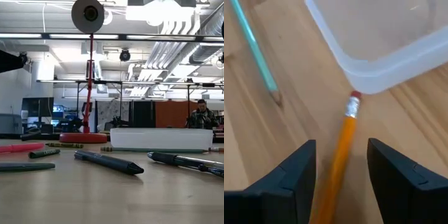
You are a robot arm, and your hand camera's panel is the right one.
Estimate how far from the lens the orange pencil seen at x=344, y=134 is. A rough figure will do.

It's about 12 cm away.

